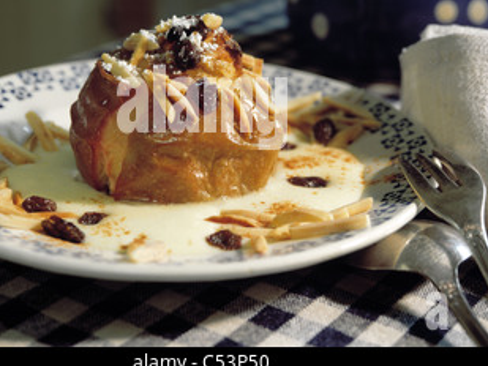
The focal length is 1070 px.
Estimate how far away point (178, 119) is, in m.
0.383
